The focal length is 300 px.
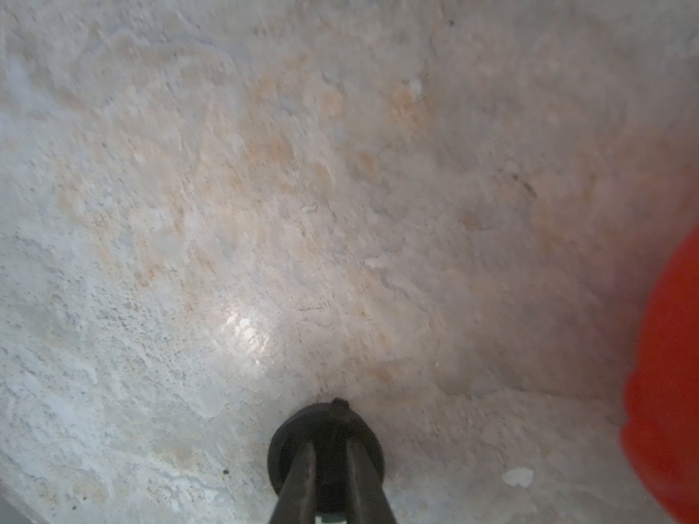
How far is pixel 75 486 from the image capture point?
96mm

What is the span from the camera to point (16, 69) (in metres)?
0.09

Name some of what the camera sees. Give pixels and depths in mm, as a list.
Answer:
- plug (328, 415): 91 mm

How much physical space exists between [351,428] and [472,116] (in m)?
0.09

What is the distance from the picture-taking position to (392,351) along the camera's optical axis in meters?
0.10

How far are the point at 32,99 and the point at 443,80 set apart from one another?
0.12m

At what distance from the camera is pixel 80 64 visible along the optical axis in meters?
0.09

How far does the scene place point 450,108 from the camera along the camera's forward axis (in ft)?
0.30

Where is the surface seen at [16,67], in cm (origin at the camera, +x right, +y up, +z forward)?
(-10.1, 5.5, 8.9)

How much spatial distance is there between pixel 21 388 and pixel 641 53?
212 millimetres

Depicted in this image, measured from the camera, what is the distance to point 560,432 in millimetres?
96

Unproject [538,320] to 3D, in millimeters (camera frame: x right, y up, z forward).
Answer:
(56, -17, 94)

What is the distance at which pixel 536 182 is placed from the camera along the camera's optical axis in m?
0.09

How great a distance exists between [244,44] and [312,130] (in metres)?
0.03

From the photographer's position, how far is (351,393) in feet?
0.31
